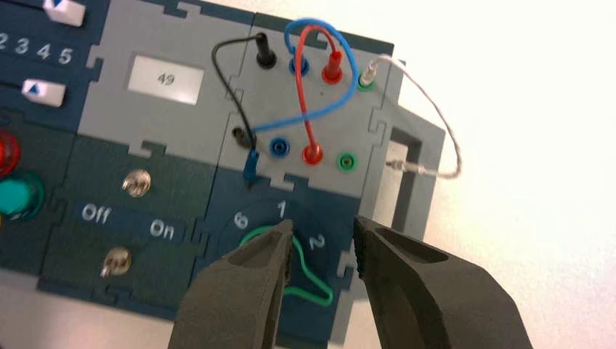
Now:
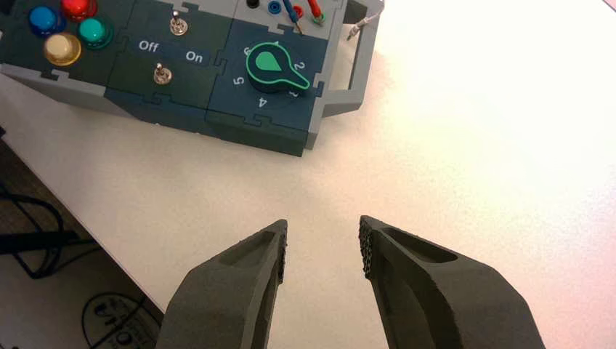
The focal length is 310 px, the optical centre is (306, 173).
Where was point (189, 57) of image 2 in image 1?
[155, 230]
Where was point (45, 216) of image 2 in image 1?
hidden
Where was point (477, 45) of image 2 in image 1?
[567, 140]
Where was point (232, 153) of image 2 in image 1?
hidden
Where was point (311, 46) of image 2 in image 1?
[335, 208]
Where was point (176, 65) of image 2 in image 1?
[137, 244]
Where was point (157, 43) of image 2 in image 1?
[108, 210]
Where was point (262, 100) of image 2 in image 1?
hidden
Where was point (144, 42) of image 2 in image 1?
[90, 208]
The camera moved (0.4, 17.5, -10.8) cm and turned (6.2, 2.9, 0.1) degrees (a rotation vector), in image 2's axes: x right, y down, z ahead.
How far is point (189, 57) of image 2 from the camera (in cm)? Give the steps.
In image 1: (155, 230)
Lens distortion: small
With the camera's turn undone = (155, 230) rotated by (-6.2, -2.9, -0.1) degrees = (131, 268)
Parallax in y = 268 - 57 = 211 px
Pixels from centre = 268 - 173 = 95 px
Depth = (focal length × move down - pixels from centre × move ahead) / parallax = (310 × 17.5 - 95 × (-10.8)) / 211 = (5425 - (-1026)) / 211 = 6451 / 211 = 30.6 cm
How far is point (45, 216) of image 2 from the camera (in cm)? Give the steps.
In image 1: hidden, so can't triangulate
Depth ≈ 56.8 cm
